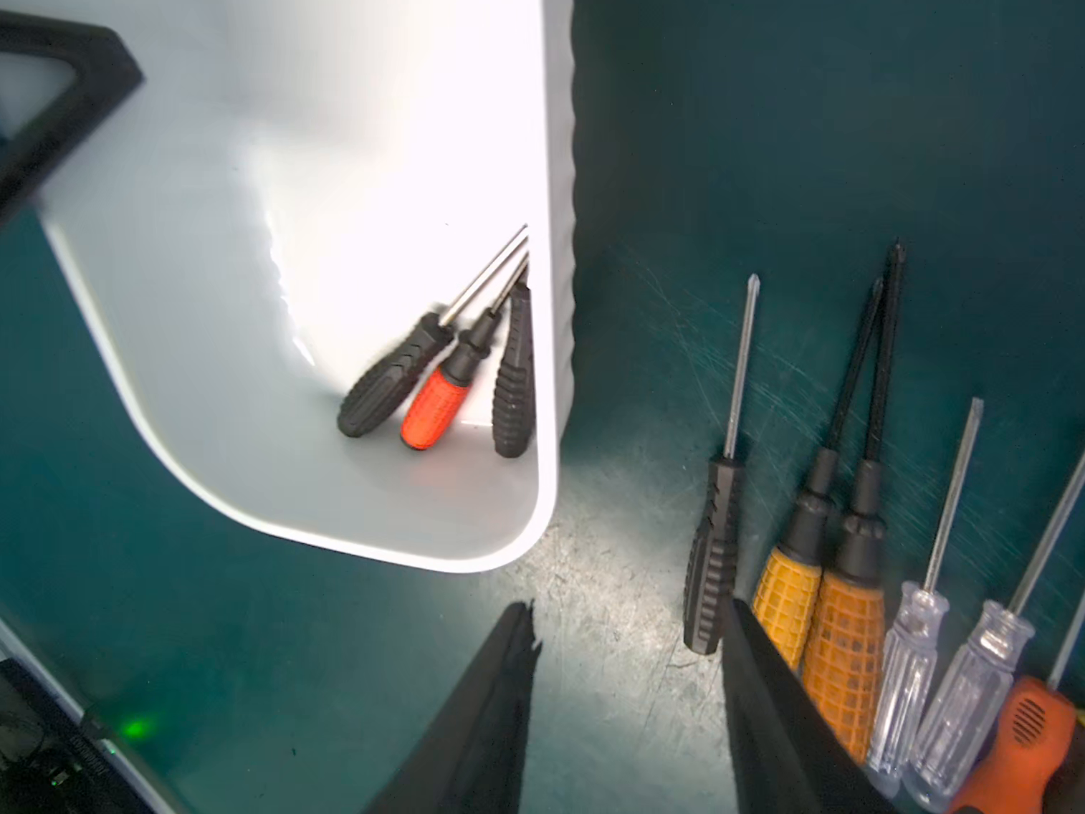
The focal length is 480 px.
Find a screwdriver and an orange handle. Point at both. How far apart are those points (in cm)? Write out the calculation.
Screwdriver: at (709, 580), depth ≈ 19.0 cm
Orange handle: at (437, 404), depth ≈ 20.6 cm
Difference in the image plane ≈ 13.0 cm
Depth difference = 20.6 − 19.0 = 1.6 cm
Straight-line distance = √(difference in the image plane² + depth difference²) = √(13.0² + 1.6²) = 13.1 cm
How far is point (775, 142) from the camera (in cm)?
19.7
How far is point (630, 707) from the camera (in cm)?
21.8
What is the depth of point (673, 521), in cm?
21.1
